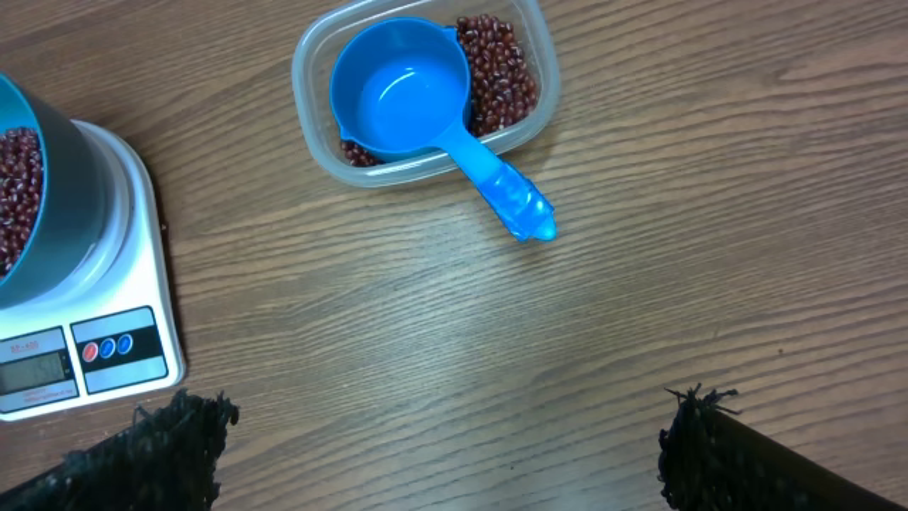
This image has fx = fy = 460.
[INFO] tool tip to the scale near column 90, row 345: 369 mm.
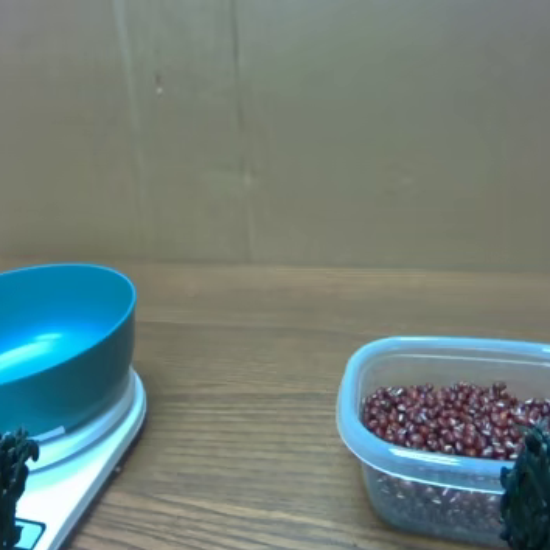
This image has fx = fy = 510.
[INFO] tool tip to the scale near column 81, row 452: 274 mm.
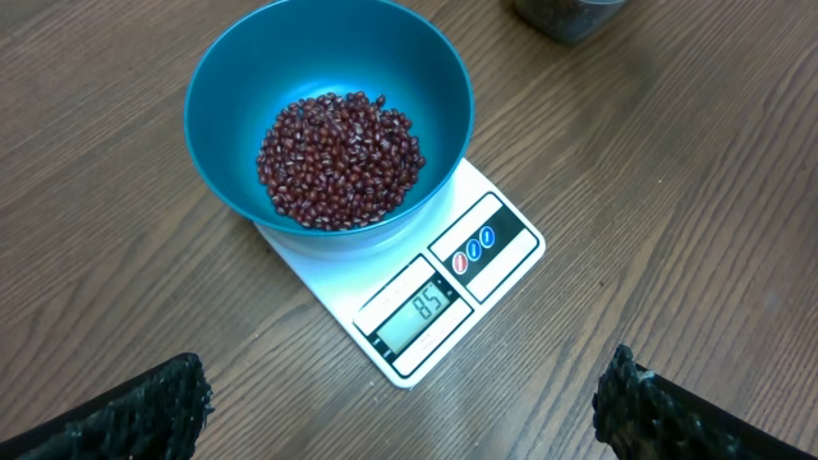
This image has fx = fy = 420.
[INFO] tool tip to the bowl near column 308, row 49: 261 mm.
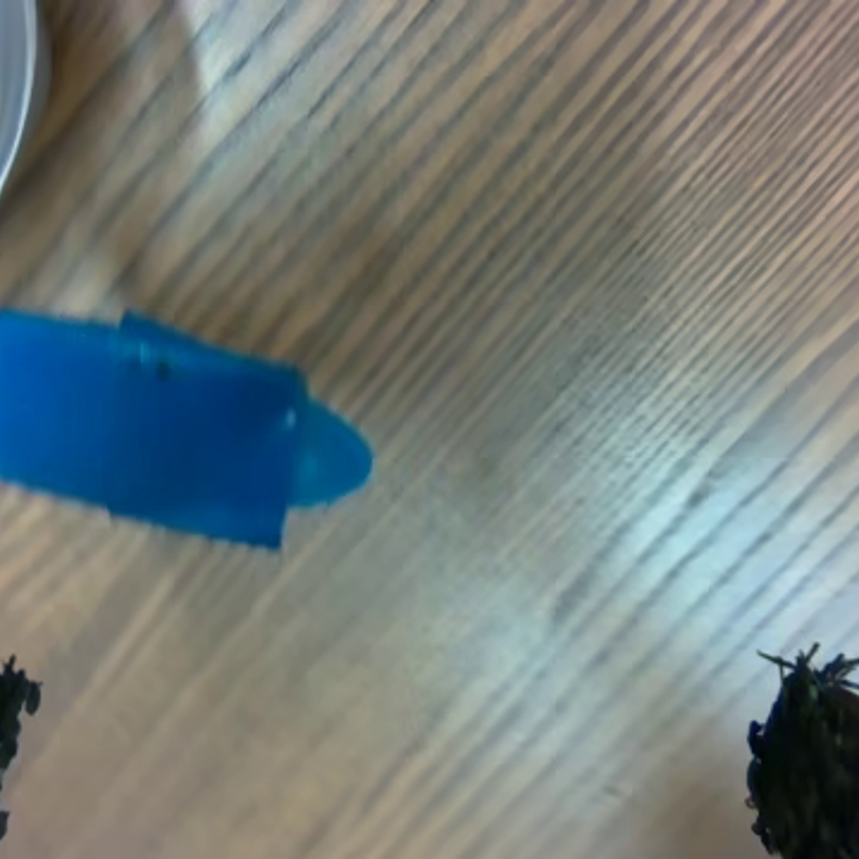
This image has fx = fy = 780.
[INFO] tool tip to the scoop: 45 mm.
